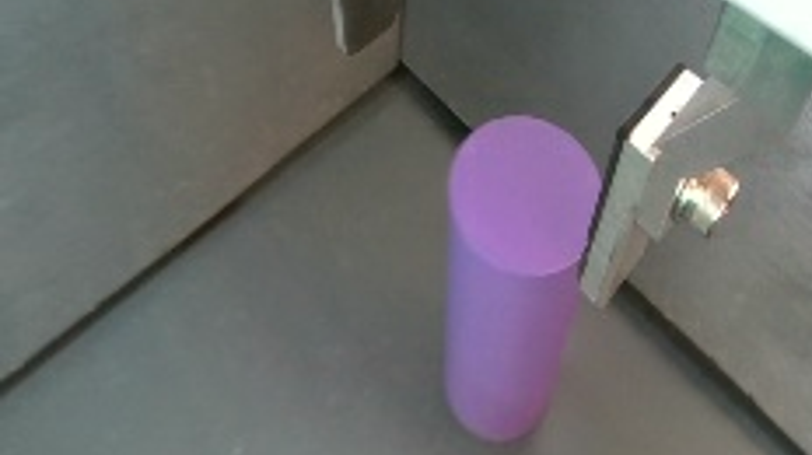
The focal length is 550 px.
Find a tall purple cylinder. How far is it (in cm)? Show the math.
Location: (523, 194)
Endpoints: (449, 265), (576, 292)
Apparent span = sqrt((576 - 449)^2 + (292 - 265)^2) = 130 px
True span: about 4.1 cm
Depth = focal length * true span / apparent span = 550 * 4.1 / 130 = 17.3 cm
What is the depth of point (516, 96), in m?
0.299
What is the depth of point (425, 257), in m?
0.286
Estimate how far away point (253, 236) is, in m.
0.290
